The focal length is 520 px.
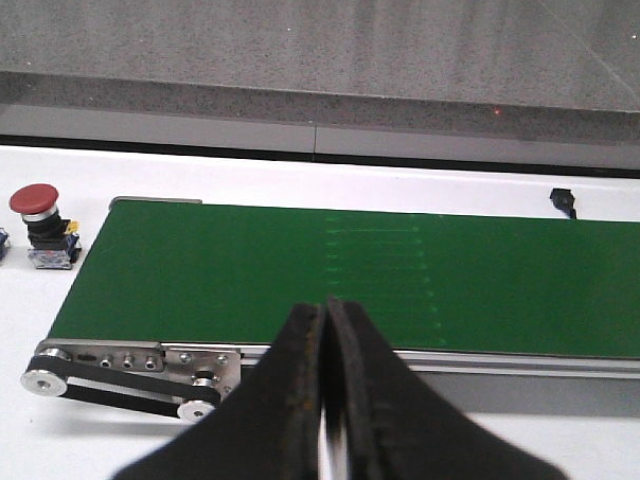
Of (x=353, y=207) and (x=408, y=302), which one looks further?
(x=353, y=207)

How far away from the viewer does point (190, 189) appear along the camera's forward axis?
0.591 meters

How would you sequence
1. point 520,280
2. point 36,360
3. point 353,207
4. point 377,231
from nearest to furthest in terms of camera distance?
point 36,360 < point 520,280 < point 377,231 < point 353,207

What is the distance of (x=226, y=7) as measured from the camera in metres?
0.775

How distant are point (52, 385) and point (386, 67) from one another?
1.652 ft

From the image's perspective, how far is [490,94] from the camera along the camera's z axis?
60.0 cm

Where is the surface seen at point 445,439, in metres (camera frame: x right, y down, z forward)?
(0.016, 0.025, 0.066)

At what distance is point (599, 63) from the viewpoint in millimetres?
693

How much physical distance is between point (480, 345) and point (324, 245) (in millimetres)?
144

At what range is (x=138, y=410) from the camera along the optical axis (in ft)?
1.173

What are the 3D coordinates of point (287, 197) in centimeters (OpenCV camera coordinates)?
(-3.7, -4.8, 59.0)

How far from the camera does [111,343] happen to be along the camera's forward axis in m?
0.345

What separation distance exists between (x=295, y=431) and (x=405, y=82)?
0.597 metres

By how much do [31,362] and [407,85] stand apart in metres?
0.473

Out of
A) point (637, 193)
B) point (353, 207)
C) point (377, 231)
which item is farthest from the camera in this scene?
point (637, 193)

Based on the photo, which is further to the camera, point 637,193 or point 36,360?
point 637,193

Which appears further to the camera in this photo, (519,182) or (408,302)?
(519,182)

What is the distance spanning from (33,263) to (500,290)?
41.6 cm

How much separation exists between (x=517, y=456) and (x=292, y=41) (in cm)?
69.5

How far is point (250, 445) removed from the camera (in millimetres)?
63

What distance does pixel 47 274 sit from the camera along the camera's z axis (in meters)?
0.483

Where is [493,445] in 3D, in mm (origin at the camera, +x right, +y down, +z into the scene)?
(21, 25, 65)

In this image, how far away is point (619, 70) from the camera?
2.210 ft
